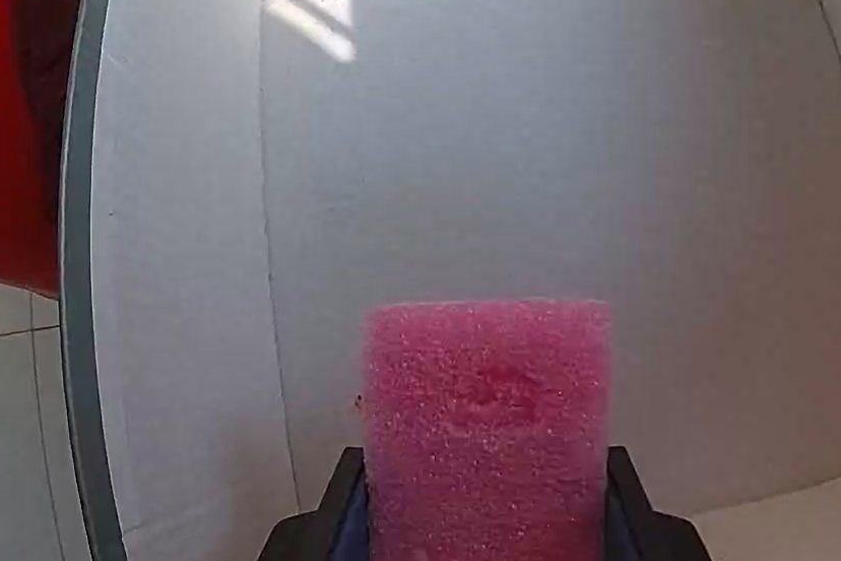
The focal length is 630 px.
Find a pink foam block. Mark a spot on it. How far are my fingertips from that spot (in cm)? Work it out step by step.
Where the fingertips would meet: pixel (481, 471), depth ~ 13.1 cm
Pink foam block: pixel (483, 402), depth ~ 10.5 cm
Ahead = object depth - fingertip depth = 10.5 - 13.1 = -2.6 cm
Right of the fingertips ~ 0.0 cm
Down from the fingertips ~ -1.9 cm
Distance = sqrt(ahead**2 + right**2 + down**2) = sqrt((-2.6)**2 + 0.0**2 + (-1.9)**2) = 3.2 cm
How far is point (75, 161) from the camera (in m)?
0.085
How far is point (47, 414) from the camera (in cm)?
72.8
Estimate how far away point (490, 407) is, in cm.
10.5
